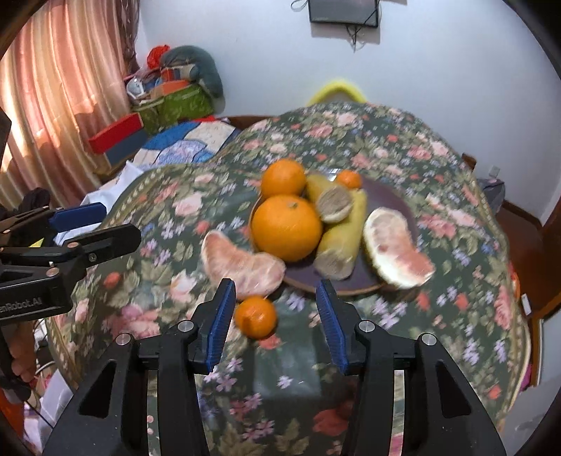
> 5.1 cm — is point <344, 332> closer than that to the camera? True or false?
false
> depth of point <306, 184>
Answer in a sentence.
It's roughly 23.4 cm from the lens.
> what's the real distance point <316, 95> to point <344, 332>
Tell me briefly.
Around 146.6 cm, point to point.
